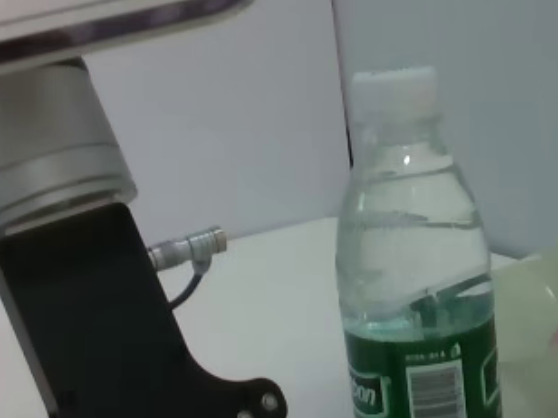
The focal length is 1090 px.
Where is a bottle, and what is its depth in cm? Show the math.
Location: (413, 263)
Edge pixels: (341, 306), (491, 295)
Size in the image = √((491 − 341)² + (306 − 295)²) = 150 px
True size ≈ 5.7 cm
Distance from the camera = focal length × true size / size in the image = 1090 × 5.7 / 150 = 41.4 cm
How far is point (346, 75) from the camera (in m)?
0.954
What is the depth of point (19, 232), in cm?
30.2
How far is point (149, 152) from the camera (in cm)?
87.9
